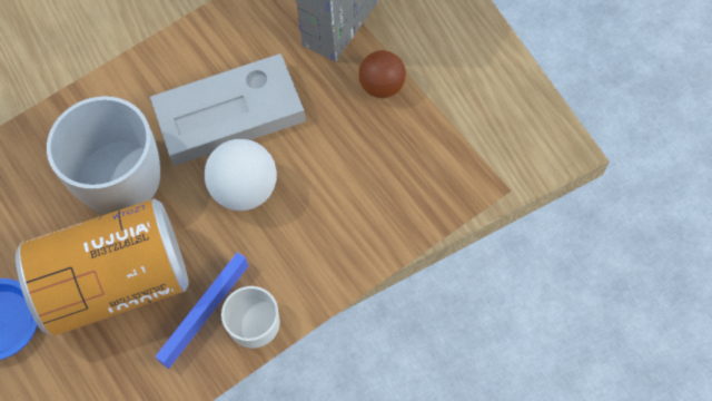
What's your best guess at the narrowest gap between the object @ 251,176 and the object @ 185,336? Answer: 34 millimeters
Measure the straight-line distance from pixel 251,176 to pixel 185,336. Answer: 131 millimeters
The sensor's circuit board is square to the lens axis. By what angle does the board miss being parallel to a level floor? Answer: 25 deg
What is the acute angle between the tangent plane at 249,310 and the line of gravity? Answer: 90 deg
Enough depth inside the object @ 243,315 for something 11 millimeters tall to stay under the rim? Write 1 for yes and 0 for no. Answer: 1
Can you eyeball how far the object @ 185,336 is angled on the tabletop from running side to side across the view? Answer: 55 deg
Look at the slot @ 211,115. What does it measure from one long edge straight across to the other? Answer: 17 millimeters
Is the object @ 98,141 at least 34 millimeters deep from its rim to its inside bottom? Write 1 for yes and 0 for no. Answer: 1
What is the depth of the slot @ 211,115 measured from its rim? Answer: 3 millimeters
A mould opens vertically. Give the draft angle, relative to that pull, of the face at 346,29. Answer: 0 deg
